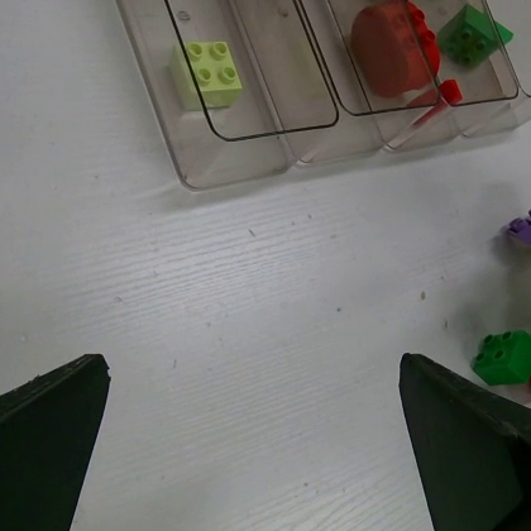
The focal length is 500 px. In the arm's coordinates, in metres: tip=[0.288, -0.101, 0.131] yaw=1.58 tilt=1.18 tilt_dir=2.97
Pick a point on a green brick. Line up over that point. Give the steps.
Green brick: at (465, 41)
Going straight down, the gripper lands at: (166, 397)
Error right in the image ~ 0.220 m
Error up in the image ~ 0.283 m
Image right, in the arm's axes = (cos(yaw), sin(yaw)) = (cos(1.58), sin(1.58)) = (-0.009, 1.000)
Image up, in the arm's axes = (-sin(yaw), cos(yaw)) = (-1.000, -0.009)
Move = error right * image right + error up * image up = 0.220 * (-0.009, 1.000) + 0.283 * (-1.000, -0.009) = (-0.285, 0.217) m
Target = tip + move = (0.288, -0.101) + (-0.285, 0.217) = (0.003, 0.116) m
Distance to move = sqrt((-0.285)**2 + 0.217**2) = 0.358 m
Lined up before moving (within 0.02 m)? 0.358 >= 0.02, so no
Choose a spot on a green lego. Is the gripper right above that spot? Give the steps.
Green lego: at (213, 68)
Going straight down, the gripper lands at: (166, 397)
Error right in the image ~ 0.014 m
Error up in the image ~ 0.188 m
Image right, in the arm's axes = (cos(yaw), sin(yaw)) = (cos(1.58), sin(1.58)) = (-0.009, 1.000)
Image up, in the arm's axes = (-sin(yaw), cos(yaw)) = (-1.000, -0.009)
Move = error right * image right + error up * image up = 0.014 * (-0.009, 1.000) + 0.188 * (-1.000, -0.009) = (-0.188, 0.012) m
Target = tip + move = (0.288, -0.101) + (-0.188, 0.012) = (0.100, -0.089) m
Distance to move = sqrt((-0.188)**2 + 0.012**2) = 0.188 m
Lined up (within 0.02 m)? 0.188 >= 0.02, so no
